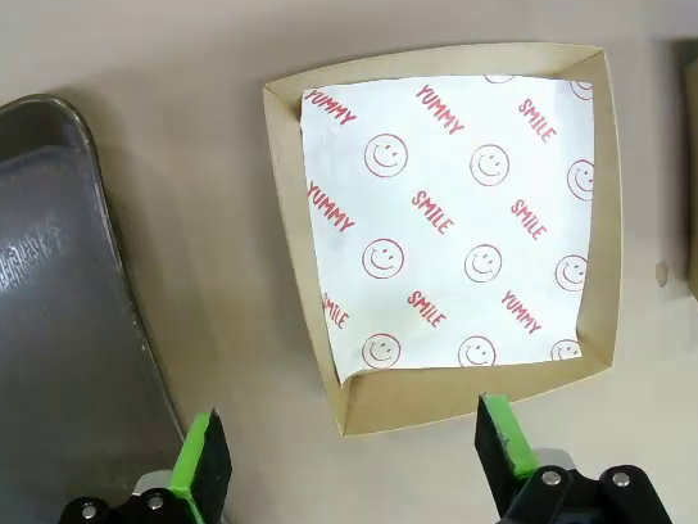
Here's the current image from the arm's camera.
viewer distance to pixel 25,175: 173 millimeters
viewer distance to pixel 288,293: 204 millimeters
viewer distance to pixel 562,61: 165 millimeters
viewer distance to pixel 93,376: 202 millimeters
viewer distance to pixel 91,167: 152 millimeters
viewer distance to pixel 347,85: 173 millimeters
